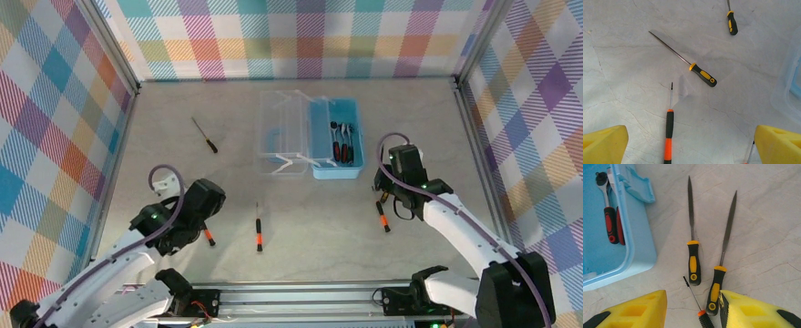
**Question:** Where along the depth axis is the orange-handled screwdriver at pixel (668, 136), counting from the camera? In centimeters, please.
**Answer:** 21.6 cm.

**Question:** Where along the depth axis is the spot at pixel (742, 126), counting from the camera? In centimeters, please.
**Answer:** 25.7 cm.

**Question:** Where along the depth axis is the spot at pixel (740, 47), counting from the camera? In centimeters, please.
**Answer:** 31.0 cm.

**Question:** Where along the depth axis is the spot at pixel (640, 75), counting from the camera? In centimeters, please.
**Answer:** 24.4 cm.

